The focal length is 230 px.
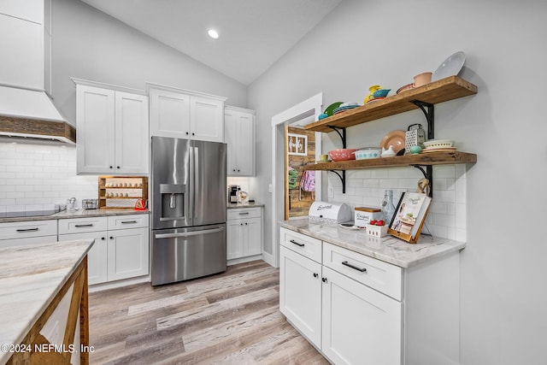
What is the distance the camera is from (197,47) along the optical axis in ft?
11.1

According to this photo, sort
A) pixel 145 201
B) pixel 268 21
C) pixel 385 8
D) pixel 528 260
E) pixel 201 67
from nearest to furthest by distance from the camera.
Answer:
pixel 528 260
pixel 385 8
pixel 268 21
pixel 145 201
pixel 201 67

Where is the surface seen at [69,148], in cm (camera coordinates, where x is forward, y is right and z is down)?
(297, -260, -44)

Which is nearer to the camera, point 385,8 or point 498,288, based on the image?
point 498,288

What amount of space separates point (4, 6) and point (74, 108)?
1076 millimetres

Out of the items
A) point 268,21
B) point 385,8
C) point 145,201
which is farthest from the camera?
point 145,201

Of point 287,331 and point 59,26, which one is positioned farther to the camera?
point 59,26

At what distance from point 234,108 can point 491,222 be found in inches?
127

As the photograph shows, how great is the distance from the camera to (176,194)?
285 cm

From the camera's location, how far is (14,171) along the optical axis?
2.70m

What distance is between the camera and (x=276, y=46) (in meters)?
2.98

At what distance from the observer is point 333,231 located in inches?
67.0

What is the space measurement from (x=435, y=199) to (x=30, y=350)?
1924mm

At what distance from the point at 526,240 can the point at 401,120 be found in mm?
969

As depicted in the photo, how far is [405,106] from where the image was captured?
154 cm

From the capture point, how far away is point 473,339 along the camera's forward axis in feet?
4.31

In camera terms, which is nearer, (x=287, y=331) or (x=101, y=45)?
(x=287, y=331)

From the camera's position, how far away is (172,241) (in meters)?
2.80

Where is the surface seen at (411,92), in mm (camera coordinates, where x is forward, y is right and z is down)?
(1324, 785, -510)

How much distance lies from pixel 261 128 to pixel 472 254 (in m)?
2.95

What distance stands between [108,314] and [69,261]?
1.59 metres

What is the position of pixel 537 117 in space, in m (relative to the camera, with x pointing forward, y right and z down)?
(1.10, 1.25, -0.31)

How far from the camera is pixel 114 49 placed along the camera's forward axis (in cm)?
326
